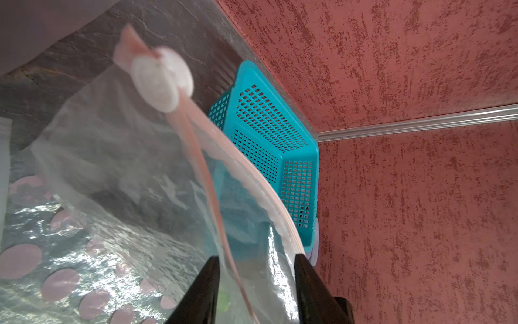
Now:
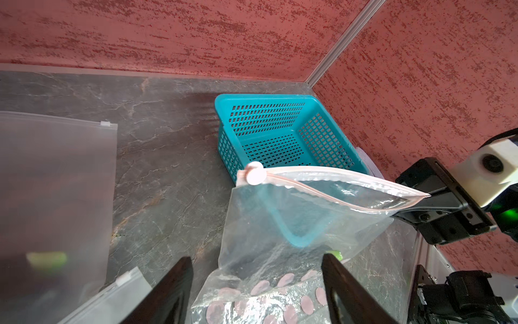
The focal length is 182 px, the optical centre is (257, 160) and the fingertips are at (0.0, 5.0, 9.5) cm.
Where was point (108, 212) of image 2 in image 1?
[41, 43]
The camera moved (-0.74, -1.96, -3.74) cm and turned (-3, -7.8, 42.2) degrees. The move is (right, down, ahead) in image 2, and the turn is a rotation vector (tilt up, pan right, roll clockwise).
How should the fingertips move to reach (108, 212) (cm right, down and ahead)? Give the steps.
Same point in image 1: (41, 43)
Lens distortion: small, but non-square pixels can throw off triangulation
Depth by eye ≈ 24.2 cm
Right of the camera ≈ -19.9 cm
Down from the camera ≈ 6.5 cm
Offset = (right, down, depth) − fingertips = (-19.9, 6.5, 24.2) − (0.0, 5.0, 9.5) = (-19.9, 1.5, 14.7) cm
Between the fingers? no
